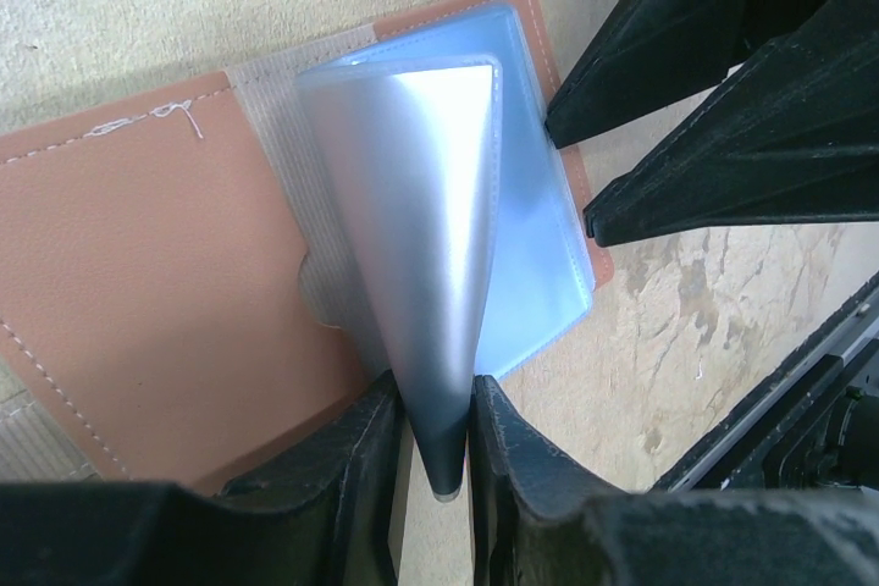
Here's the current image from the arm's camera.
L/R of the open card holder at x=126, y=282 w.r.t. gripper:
Left
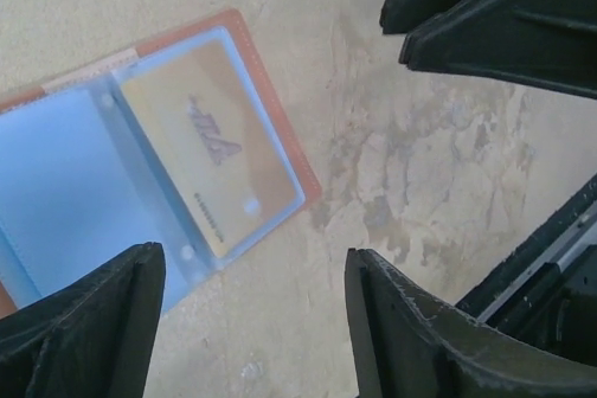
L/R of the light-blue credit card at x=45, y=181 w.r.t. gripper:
Left
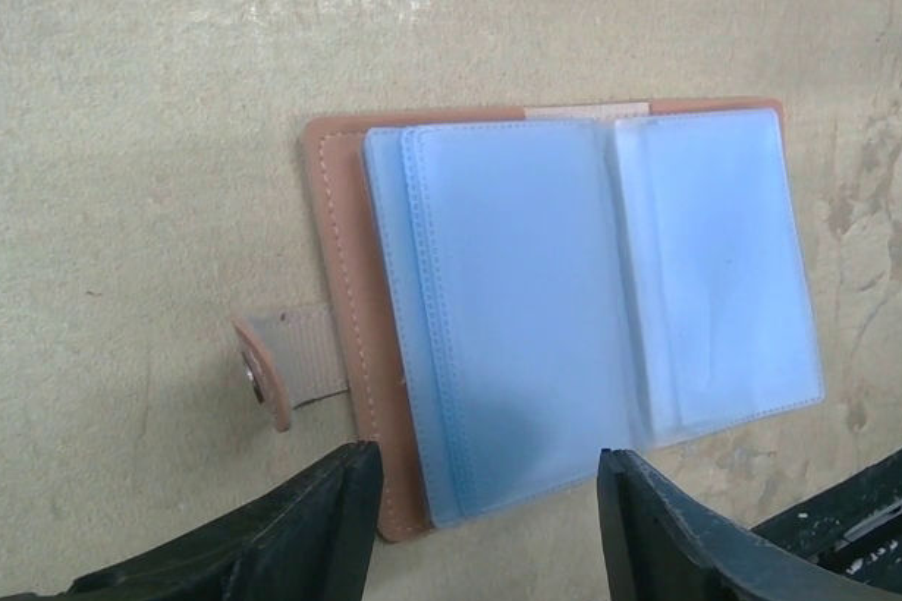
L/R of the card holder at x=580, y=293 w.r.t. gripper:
Right
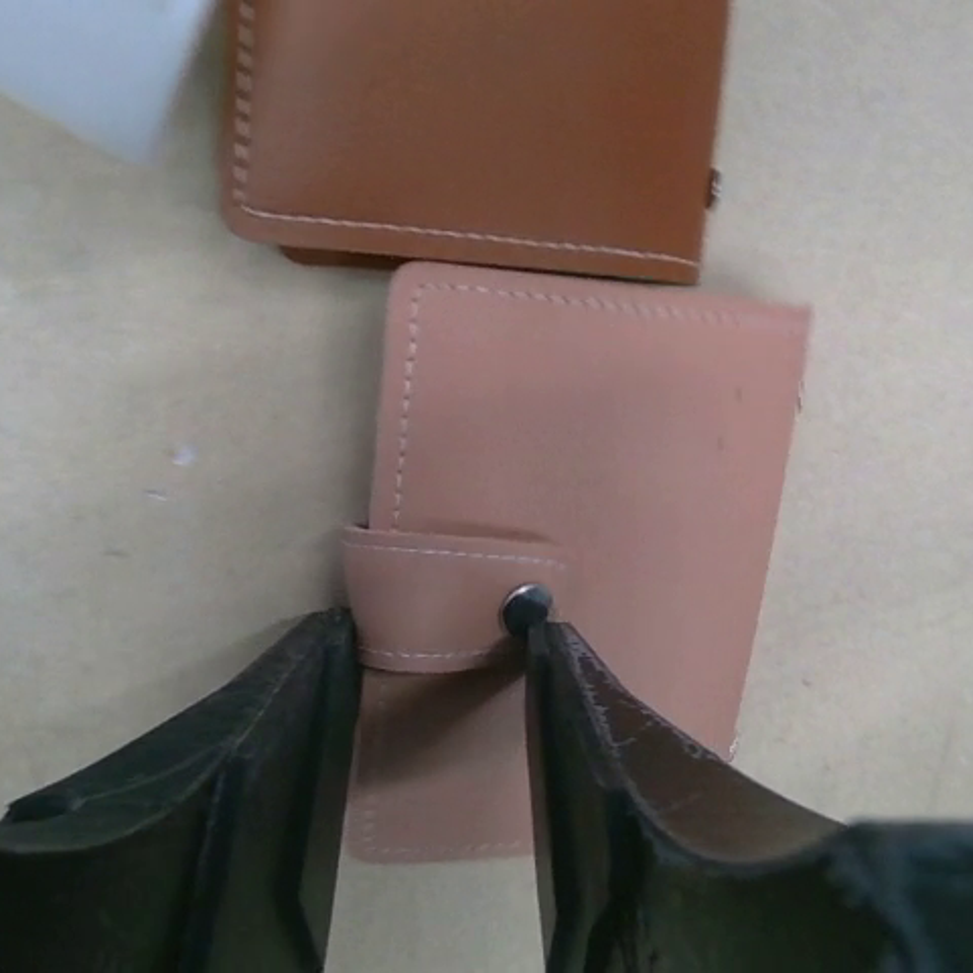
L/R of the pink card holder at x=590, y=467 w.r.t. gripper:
Right
